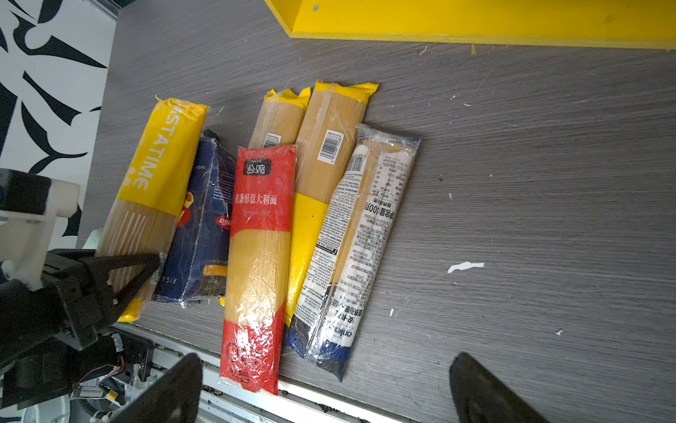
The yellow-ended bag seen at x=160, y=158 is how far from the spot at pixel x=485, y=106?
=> 0.375 m
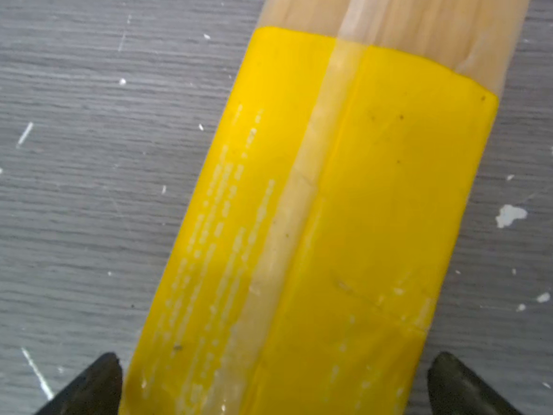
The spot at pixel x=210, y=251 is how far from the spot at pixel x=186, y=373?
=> 0.032 m
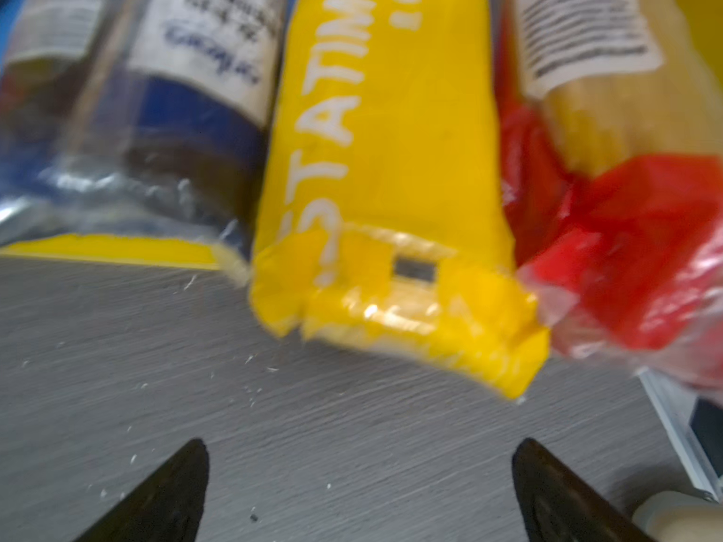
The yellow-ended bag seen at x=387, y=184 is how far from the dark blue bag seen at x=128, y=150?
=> 0.066 m
